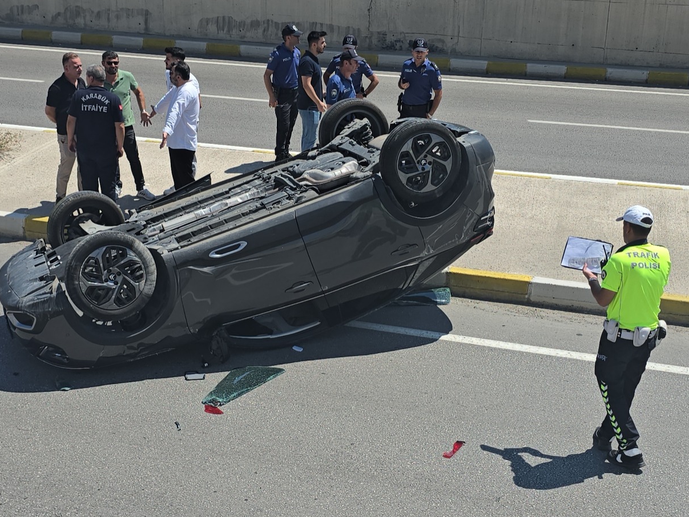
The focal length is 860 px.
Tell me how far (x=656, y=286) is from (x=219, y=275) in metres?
2.86

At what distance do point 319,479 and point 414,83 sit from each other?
20.1ft

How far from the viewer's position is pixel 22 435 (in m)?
5.38

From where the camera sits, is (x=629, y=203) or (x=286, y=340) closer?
(x=286, y=340)

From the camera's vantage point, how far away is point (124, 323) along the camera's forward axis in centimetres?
602

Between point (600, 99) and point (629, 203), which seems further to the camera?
point (600, 99)

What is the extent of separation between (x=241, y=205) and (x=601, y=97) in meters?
10.9

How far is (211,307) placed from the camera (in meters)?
6.07

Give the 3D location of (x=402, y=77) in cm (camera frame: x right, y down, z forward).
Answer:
(68, -214, 1017)

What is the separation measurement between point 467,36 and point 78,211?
13290 millimetres

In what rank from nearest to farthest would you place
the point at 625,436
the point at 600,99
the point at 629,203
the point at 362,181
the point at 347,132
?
the point at 625,436, the point at 362,181, the point at 347,132, the point at 629,203, the point at 600,99

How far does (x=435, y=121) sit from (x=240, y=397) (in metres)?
2.47

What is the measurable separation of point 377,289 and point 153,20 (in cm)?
1527

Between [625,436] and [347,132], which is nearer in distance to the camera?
[625,436]

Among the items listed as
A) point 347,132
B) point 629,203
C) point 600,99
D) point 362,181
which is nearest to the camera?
point 362,181

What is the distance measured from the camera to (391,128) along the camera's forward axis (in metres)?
7.47

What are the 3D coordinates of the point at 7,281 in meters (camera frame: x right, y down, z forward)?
(-2.47, 0.17, 6.22)

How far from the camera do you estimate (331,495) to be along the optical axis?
491cm

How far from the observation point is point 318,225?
6159 mm

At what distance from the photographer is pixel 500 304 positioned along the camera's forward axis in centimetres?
755

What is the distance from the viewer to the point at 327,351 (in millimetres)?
6552

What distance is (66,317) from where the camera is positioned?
584cm

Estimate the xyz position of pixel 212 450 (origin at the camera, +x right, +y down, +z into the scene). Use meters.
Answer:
(-0.82, 1.19, 5.31)
